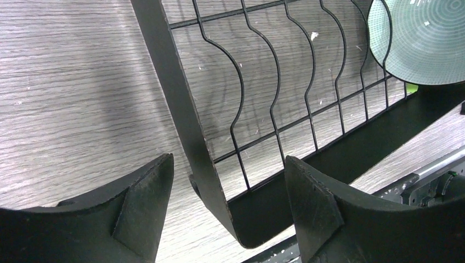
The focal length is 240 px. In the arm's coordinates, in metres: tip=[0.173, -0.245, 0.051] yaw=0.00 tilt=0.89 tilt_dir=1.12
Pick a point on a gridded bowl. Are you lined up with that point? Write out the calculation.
Gridded bowl: pixel (425, 61)
Where the gripper would land if it went straight down: (204, 151)
Error right in the picture ≈ 0.197 m
Error up in the picture ≈ 0.078 m
Picture right, in the arm's axes = (cos(yaw), sin(yaw)) = (cos(0.00), sin(0.00)) = (1.000, 0.000)
Picture up, in the arm's axes = (-sin(yaw), cos(yaw)) = (0.000, 1.000)
Move = error right × picture right + error up × picture up = 0.197 × (1.000, 0.000) + 0.078 × (0.000, 1.000) = (0.197, 0.078) m
Target = tip + move = (0.173, -0.245) + (0.197, 0.078) = (0.370, -0.167) m
Length of the move = √(0.197² + 0.078²) = 0.212 m
Lined up (within 0.02 m)? 0.212 ≥ 0.02, so no
